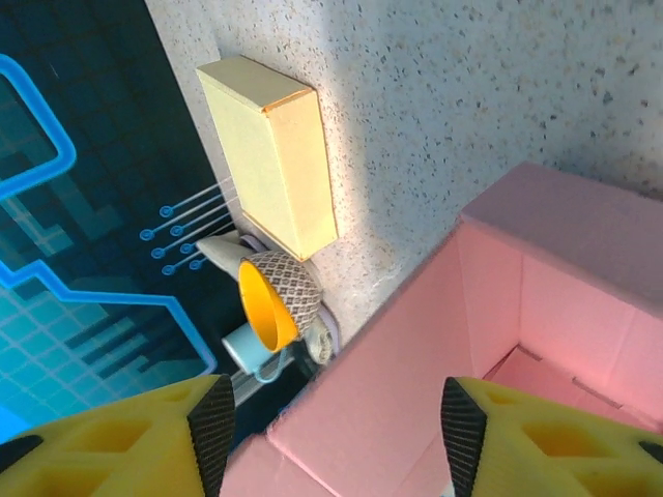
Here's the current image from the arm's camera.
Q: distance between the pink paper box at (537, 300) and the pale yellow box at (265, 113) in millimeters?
202
